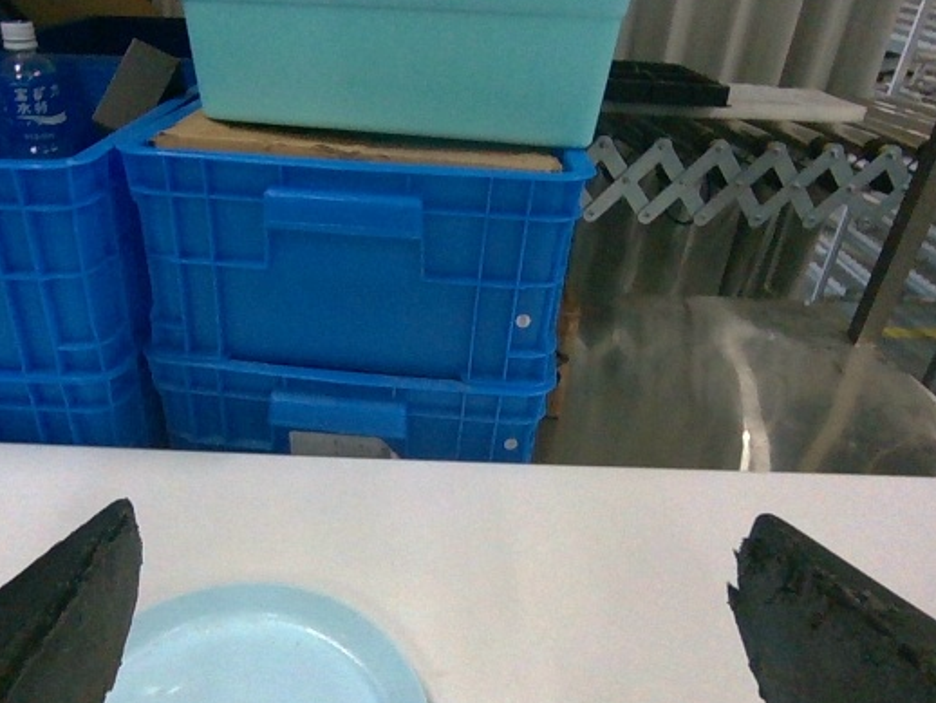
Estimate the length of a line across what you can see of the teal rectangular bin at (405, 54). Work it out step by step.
True size ≈ 29.7 cm
Edge pixels: (190, 42), (609, 67)
Apparent size = √((609 − 190)² + (67 − 42)²) = 420 px
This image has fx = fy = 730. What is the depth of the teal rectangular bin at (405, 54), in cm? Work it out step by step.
Distance from the camera = focal length × true size ÷ apparent size = 730 × 29.7 ÷ 420 = 51.6 cm
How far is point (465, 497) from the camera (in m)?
0.500
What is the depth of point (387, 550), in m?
0.453
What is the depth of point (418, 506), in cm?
49.1
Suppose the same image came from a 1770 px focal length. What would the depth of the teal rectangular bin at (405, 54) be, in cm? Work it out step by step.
Distance from the camera = focal length × true size ÷ apparent size = 1770 × 29.7 ÷ 420 = 125.2 cm
